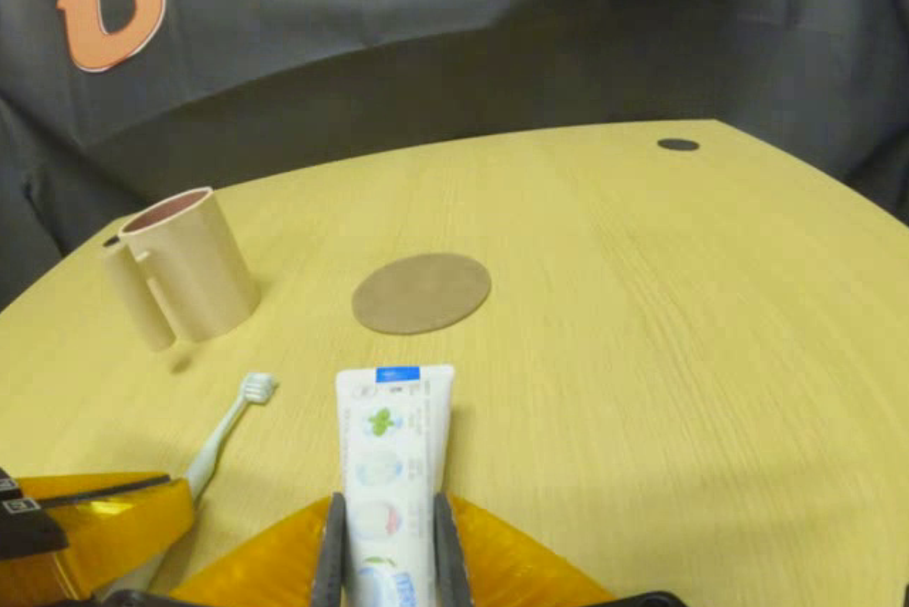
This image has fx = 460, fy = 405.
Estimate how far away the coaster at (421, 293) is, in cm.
30.1
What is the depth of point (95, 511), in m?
0.117
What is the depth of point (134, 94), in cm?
63.0
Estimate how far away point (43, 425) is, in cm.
25.9
